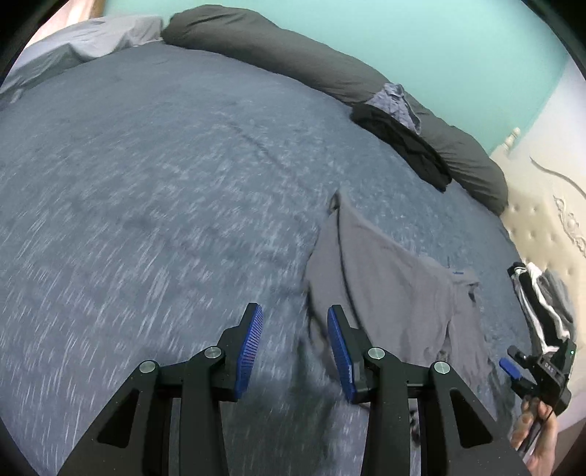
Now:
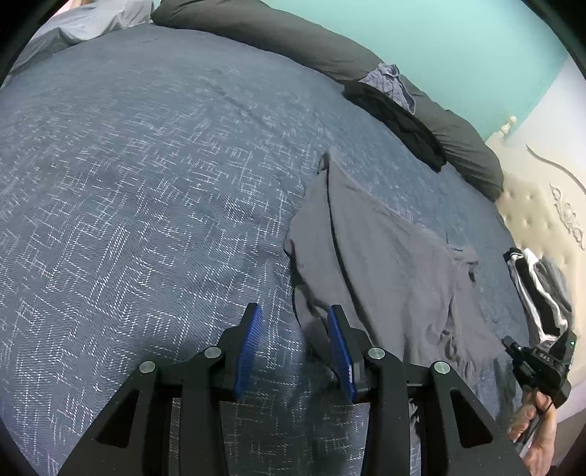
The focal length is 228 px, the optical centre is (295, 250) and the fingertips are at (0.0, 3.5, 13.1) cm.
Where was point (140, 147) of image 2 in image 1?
[169, 193]
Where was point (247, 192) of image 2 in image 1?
[268, 238]
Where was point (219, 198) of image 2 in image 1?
[244, 245]
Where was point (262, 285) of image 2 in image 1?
[284, 319]
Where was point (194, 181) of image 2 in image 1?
[221, 228]
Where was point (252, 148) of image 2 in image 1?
[270, 192]
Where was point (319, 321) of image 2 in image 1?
[328, 345]
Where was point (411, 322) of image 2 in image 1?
[410, 347]
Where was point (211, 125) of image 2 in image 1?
[232, 167]
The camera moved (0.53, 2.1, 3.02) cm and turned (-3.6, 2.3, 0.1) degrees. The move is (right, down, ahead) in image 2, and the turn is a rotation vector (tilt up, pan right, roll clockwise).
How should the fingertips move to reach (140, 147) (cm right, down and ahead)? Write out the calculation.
In image 1: (169, 193)
Lens distortion: too large to triangulate
Depth ≈ 13.7 cm
Right of the camera ≈ -12.4 cm
Down from the camera ≈ -8.3 cm
From the fingertips = (right, down, depth) - fingertips = (-12.4, -8.3, 13.7) - (0.0, 3.5, 13.1) = (-12.4, -11.8, 0.6) cm
Between the fingers? no
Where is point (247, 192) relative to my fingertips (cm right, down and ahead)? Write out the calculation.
In image 1: (268, 238)
Lens distortion: small
Without the rotation = (268, 238) rotated by (3.6, -2.3, -0.1) degrees = (258, 224)
Shift in y = 224 - 192 = 32 px
Pixels from centre = 224 - 250 = -26 px
Depth = (focal length * move down - pixels from centre * move ahead) / shift = (228 * 2.1 - (-26) * 3.02) / 32 = (478.8 - (-78.52)) / 32 = 557.32 / 32 = 17.4 cm
Right of the camera ≈ -3.8 cm
Down from the camera ≈ -4.6 cm
From the fingertips = (right, down, depth) - fingertips = (-3.8, -4.6, 17.4) - (0.0, 3.5, 13.1) = (-3.8, -8.1, 4.3) cm
Between the fingers? no
